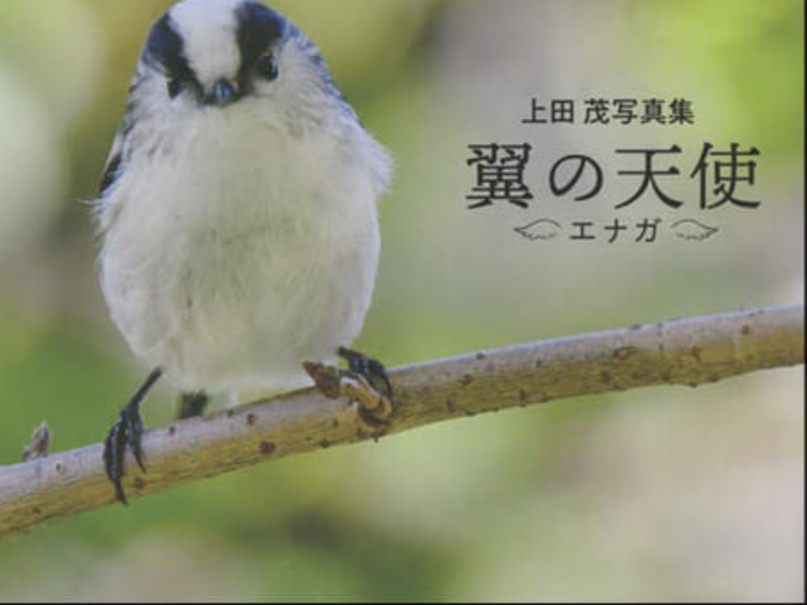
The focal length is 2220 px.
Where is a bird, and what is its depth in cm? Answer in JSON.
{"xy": [235, 214], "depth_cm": 32.0}
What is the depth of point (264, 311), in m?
0.331
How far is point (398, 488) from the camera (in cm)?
34.2
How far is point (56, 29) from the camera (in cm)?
37.3
